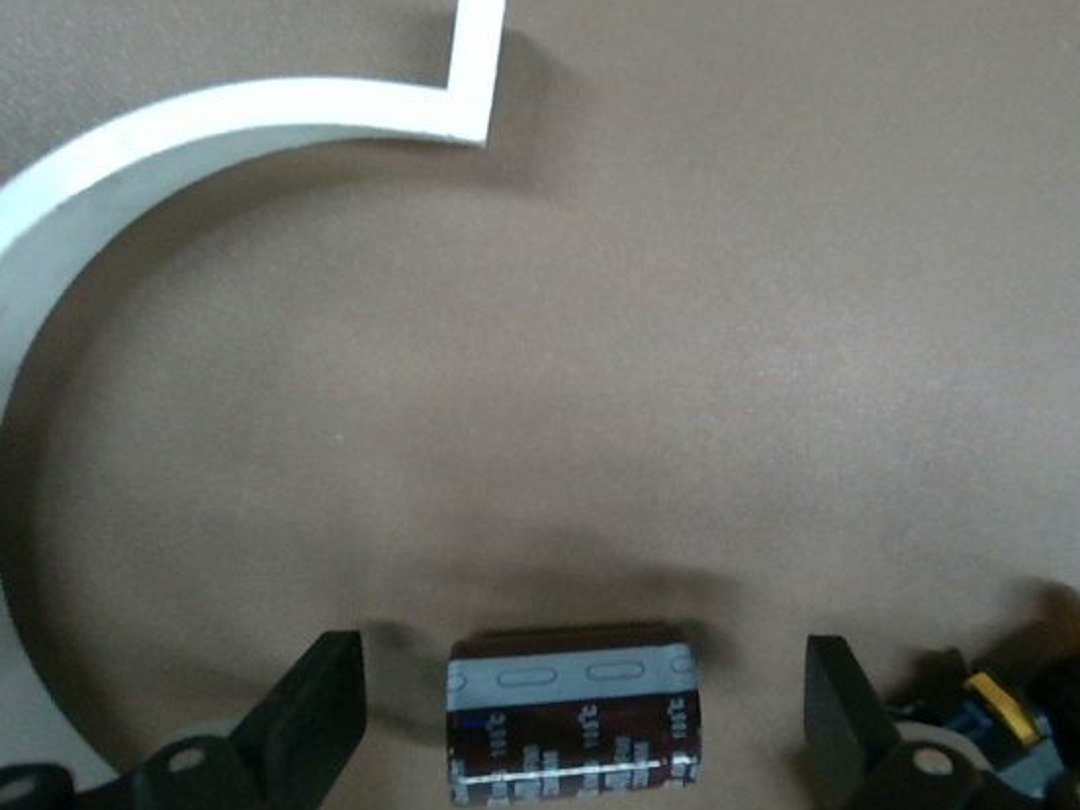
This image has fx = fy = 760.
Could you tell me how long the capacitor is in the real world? 1.8 in
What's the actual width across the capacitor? 1.2 in
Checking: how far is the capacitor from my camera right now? 5.2 in
